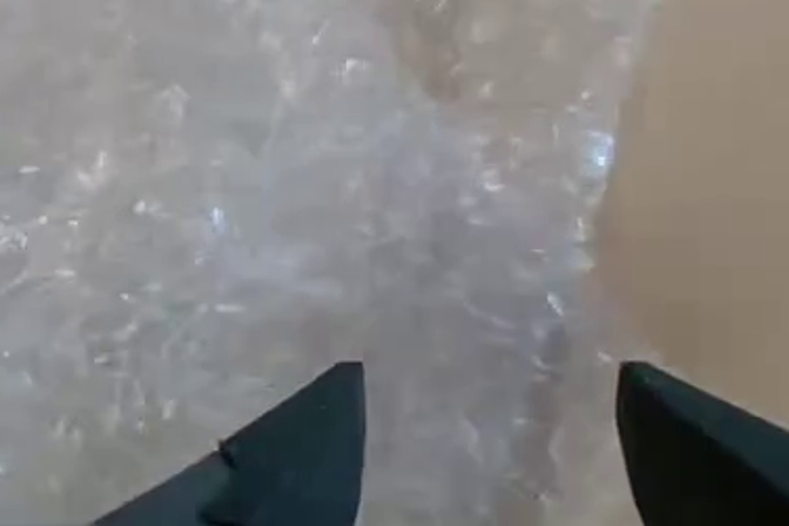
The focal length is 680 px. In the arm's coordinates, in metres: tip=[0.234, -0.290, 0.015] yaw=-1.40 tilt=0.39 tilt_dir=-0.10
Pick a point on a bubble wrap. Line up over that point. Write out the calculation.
Bubble wrap: at (185, 137)
Where the gripper would land: (484, 388)
Offset right in the image ≈ -0.052 m
Offset up in the image ≈ 0.045 m
Image right, in the arm's axes = (cos(yaw), sin(yaw)) = (cos(-1.40), sin(-1.40)) = (0.170, -0.985)
Image up, in the arm's axes = (-sin(yaw), cos(yaw)) = (0.985, 0.170)
Move = offset right × image right + offset up × image up = -0.052 × (0.170, -0.985) + 0.045 × (0.985, 0.170) = (0.035, 0.059) m
Goal = tip + move = (0.234, -0.290) + (0.035, 0.059) = (0.269, -0.231) m
Distance to move = √(0.035² + 0.059²) = 0.069 m
Already lined up (within 0.02 m)? 0.069 ≥ 0.02, so no
